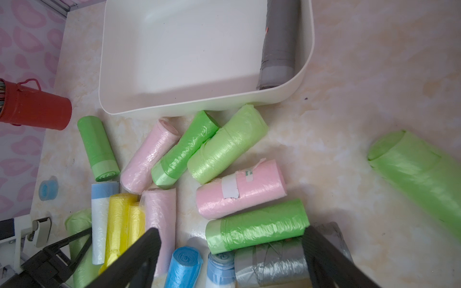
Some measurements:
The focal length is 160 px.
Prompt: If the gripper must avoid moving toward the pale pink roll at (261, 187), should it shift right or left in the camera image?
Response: left

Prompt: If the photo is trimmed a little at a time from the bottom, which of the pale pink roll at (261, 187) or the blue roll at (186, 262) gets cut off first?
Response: the blue roll

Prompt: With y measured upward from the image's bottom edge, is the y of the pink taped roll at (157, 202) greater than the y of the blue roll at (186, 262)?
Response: yes

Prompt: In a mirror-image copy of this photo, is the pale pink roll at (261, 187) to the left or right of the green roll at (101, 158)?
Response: left

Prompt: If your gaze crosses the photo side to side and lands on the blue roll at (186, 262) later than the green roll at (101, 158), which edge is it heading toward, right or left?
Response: right

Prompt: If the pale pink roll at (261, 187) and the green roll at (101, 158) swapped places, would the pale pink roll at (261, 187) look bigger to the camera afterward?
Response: no

